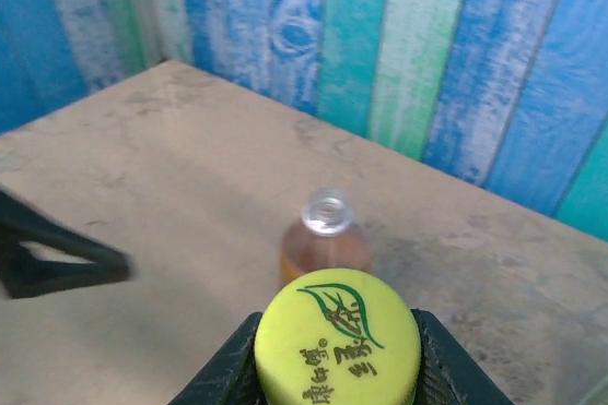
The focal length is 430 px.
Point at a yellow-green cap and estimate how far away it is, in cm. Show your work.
Position in the image: (338, 337)
Opposite edges: (256, 359), (419, 359)
Size in pixels = 419 − 256 = 163 px
Actual size ≈ 2.8 cm
Distance from the camera = focal length × actual size / size in pixels = 430 × 2.8 / 163 = 7.4 cm
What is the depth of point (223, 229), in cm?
49.8
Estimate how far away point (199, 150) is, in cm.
60.5
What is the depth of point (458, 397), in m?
0.060
